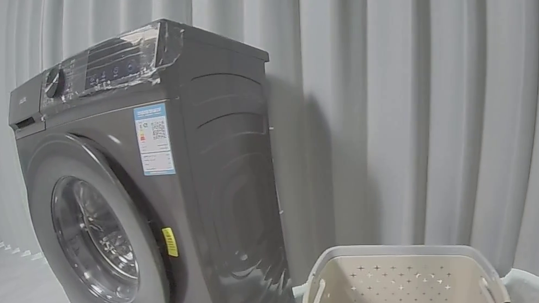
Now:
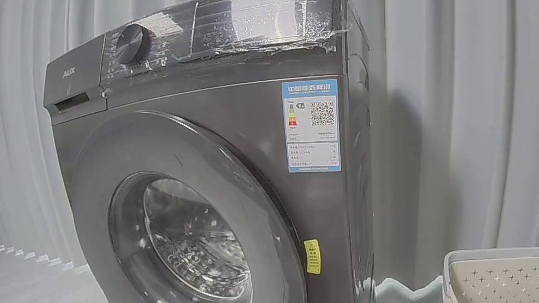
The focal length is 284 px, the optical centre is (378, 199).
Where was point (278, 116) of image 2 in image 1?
[134, 133]
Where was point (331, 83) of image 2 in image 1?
[161, 106]
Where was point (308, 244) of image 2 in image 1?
[165, 231]
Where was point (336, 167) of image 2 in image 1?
[172, 171]
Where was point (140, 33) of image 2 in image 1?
[57, 74]
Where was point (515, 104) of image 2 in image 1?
[431, 102]
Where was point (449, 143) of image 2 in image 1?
[366, 143]
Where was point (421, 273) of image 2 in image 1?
hidden
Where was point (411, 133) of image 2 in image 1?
[323, 135]
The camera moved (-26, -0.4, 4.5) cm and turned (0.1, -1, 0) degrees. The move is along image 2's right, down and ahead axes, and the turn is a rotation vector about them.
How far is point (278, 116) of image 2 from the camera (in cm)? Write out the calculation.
In image 1: (134, 133)
Lens distortion: too large to triangulate
Estimated depth ≈ 32.0 cm
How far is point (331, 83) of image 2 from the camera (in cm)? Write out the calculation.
In image 1: (161, 106)
Lens distortion: too large to triangulate
Estimated depth ≈ 30.6 cm
